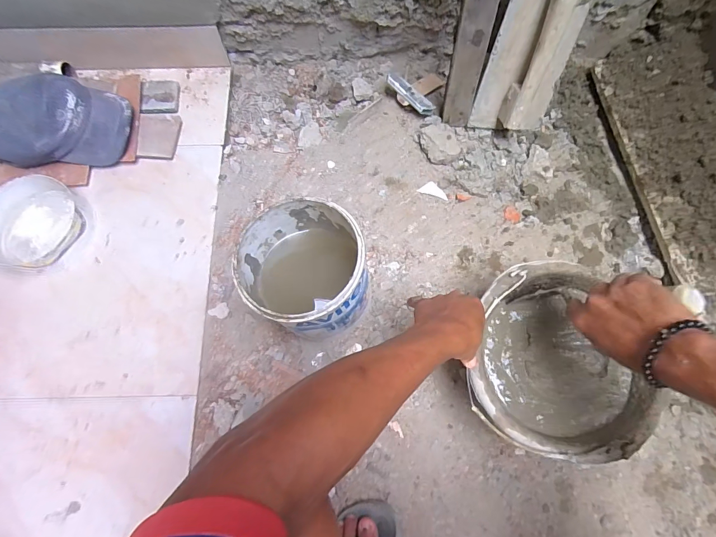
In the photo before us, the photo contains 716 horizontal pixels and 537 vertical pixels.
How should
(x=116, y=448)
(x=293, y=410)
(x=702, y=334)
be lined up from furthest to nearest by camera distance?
(x=116, y=448) → (x=702, y=334) → (x=293, y=410)

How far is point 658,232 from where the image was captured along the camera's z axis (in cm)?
66.3

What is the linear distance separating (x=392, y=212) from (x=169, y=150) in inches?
18.35

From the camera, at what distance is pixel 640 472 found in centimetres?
55.8

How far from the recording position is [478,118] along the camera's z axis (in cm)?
72.6

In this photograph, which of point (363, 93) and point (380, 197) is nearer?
point (380, 197)

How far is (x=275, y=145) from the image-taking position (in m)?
0.754

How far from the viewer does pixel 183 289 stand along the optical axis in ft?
2.172

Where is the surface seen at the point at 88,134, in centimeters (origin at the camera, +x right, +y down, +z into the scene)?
(-50.3, -25.0, 67.4)

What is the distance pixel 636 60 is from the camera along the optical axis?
725mm

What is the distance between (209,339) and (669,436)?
775 mm

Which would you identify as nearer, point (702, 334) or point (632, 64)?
point (702, 334)

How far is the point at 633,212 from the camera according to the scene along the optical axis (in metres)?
0.696

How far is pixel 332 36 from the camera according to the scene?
0.740 metres

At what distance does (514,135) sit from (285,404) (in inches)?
28.35

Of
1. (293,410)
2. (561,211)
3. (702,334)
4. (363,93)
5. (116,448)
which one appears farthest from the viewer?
(363,93)

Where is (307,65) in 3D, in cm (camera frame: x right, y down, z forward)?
(-11.1, -45.0, 80.3)

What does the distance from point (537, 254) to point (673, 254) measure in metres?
0.235

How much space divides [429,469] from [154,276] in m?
0.575

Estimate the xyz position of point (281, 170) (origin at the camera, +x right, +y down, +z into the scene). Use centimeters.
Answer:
(-15.6, -20.1, 73.9)

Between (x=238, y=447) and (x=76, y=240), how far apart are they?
2.101 feet

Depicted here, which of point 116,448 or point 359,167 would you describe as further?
point 359,167

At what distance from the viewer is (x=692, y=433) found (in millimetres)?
578
